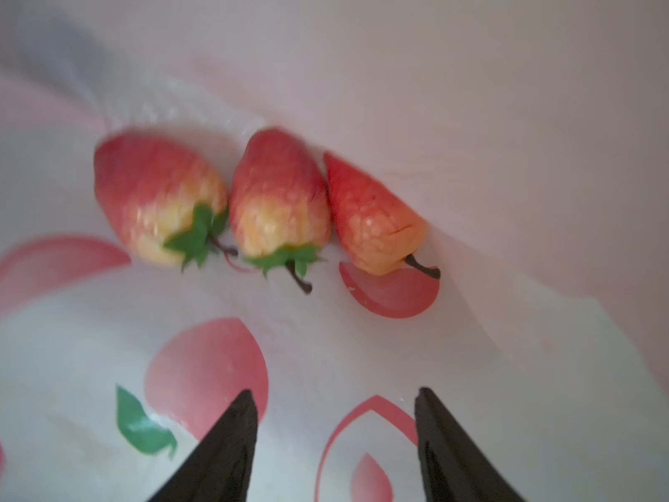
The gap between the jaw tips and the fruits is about 0.102 m.
